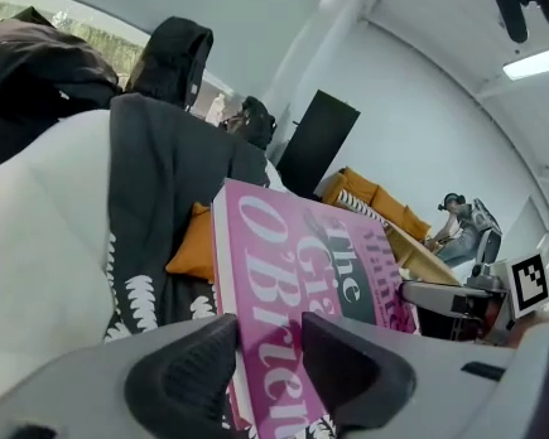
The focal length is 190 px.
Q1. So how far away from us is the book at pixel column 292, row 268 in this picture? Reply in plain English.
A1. The book at pixel column 292, row 268 has a depth from the camera of 12.5 cm.

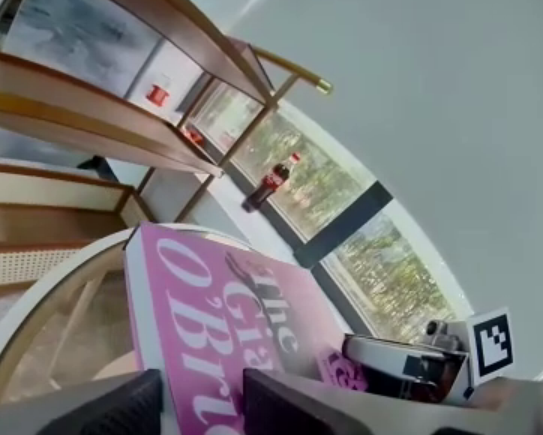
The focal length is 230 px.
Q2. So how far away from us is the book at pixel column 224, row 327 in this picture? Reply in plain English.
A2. The book at pixel column 224, row 327 has a depth from the camera of 10.4 cm.

